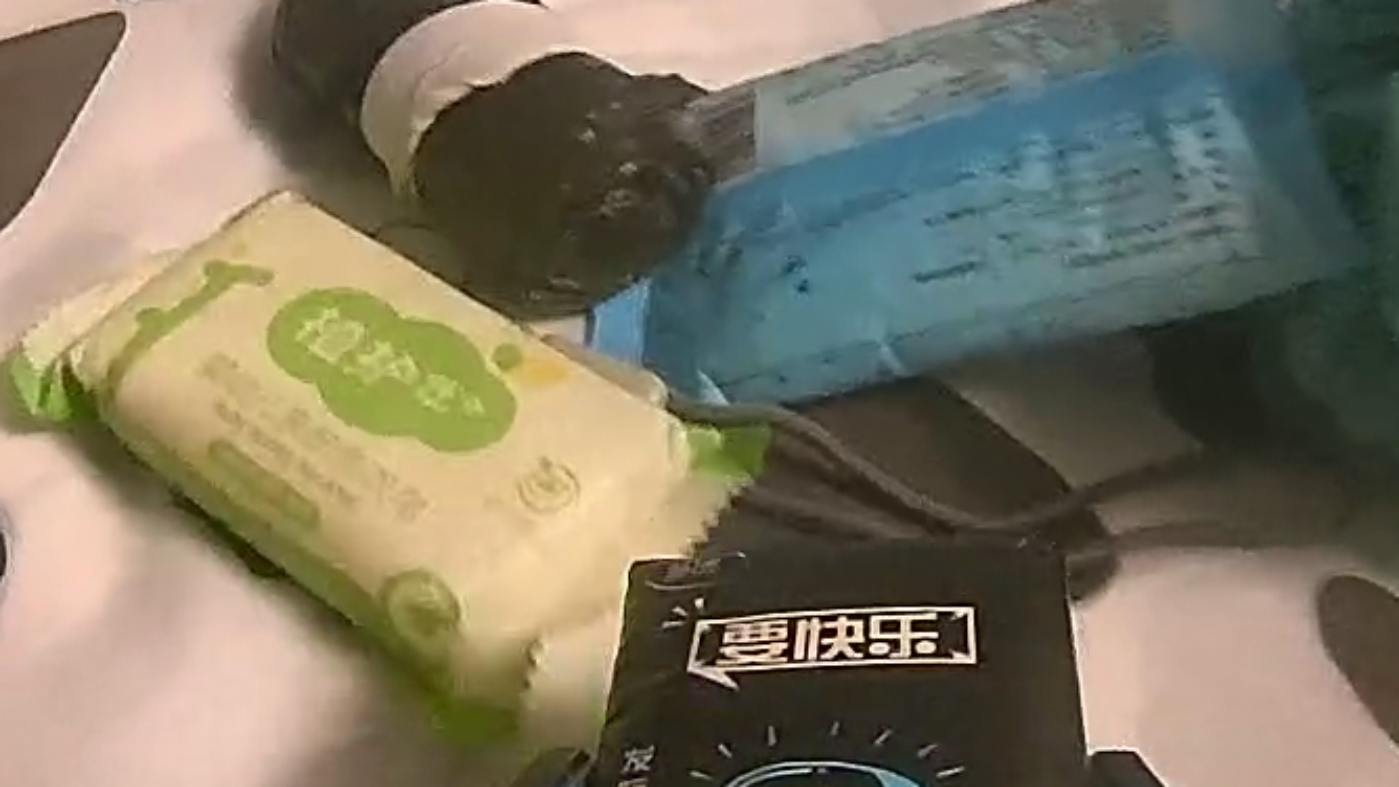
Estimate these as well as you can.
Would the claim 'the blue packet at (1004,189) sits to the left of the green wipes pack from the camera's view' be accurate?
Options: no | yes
no
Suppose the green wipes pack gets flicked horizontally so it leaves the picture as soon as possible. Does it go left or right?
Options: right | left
left
